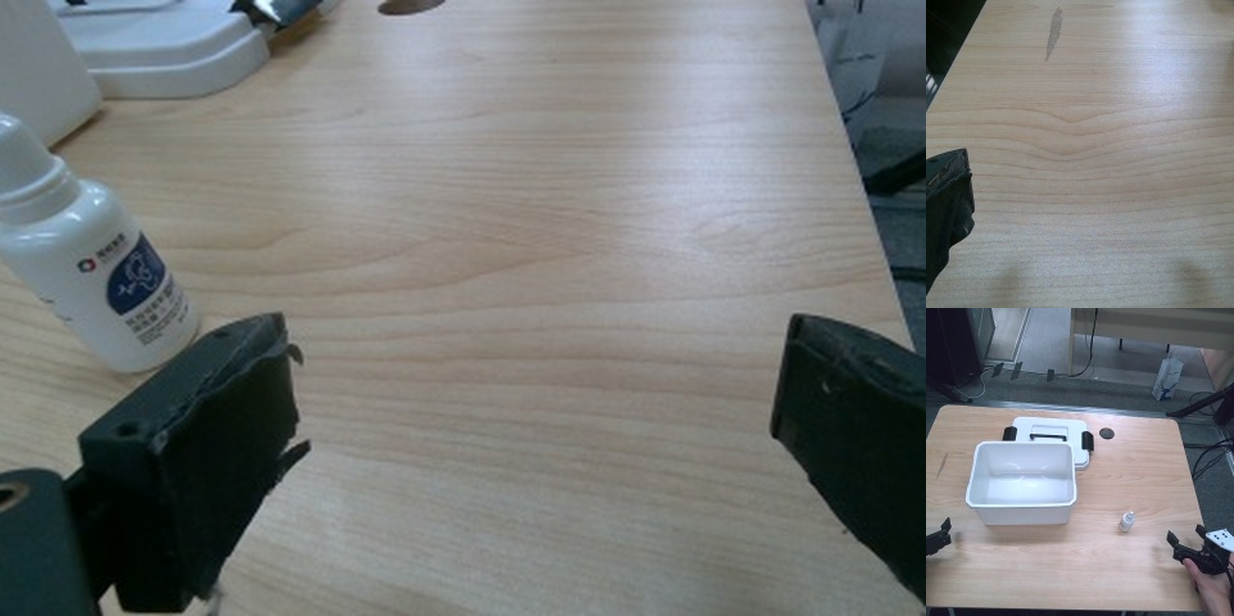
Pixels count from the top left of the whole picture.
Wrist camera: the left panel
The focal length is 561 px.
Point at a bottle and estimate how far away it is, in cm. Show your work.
Pixel: (80, 257)
Endpoints: (10, 268), (98, 182)
Apparent size = √((98 - 10)² + (268 - 182)²) = 123 px
True size ≈ 3.0 cm
Distance from the camera = focal length × true size / apparent size = 561 × 3.0 / 123 = 13.7 cm
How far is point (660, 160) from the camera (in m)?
0.216
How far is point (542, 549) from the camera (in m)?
0.117
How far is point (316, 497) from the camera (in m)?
0.132
